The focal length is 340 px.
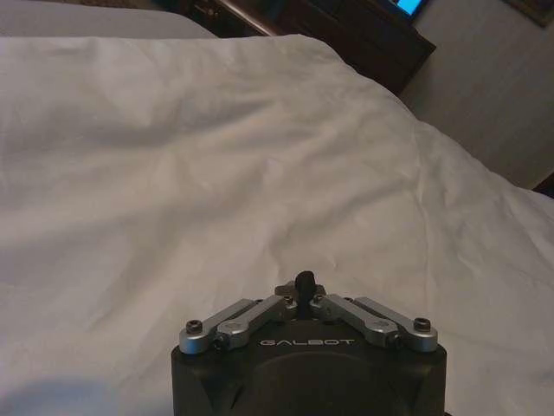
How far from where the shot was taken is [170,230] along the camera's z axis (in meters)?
0.245

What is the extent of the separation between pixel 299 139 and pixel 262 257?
272 mm

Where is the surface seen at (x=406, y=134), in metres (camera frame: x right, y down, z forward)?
(0.316, -0.193, 0.845)

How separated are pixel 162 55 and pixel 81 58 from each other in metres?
0.106

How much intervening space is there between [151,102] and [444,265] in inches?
15.06

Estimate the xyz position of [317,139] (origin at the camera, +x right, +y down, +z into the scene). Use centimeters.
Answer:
(5.8, -11.1, 52.2)

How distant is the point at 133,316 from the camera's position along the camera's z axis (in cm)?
18.4

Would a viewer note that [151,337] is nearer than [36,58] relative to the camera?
Yes

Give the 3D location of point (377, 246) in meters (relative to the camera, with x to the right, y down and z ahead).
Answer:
(0.110, 0.038, 0.381)

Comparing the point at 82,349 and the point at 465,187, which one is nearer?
the point at 82,349

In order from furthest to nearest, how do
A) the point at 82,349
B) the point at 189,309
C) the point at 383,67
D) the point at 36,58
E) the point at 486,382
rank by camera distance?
the point at 383,67 > the point at 486,382 > the point at 36,58 > the point at 189,309 > the point at 82,349

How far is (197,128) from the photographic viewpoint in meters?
0.372

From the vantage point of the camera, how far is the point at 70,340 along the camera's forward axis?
161mm

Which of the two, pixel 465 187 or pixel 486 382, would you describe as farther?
pixel 465 187

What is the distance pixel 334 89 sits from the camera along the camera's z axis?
871 mm

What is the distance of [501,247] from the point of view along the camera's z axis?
0.619 m

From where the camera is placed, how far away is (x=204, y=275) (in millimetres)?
226

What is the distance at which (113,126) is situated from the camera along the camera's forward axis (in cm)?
28.0

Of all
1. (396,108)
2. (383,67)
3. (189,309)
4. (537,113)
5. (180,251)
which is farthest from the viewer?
(537,113)

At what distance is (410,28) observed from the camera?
2392 millimetres

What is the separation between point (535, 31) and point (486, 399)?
3.229m

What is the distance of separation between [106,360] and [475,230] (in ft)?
2.066

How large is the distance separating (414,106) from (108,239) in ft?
10.507
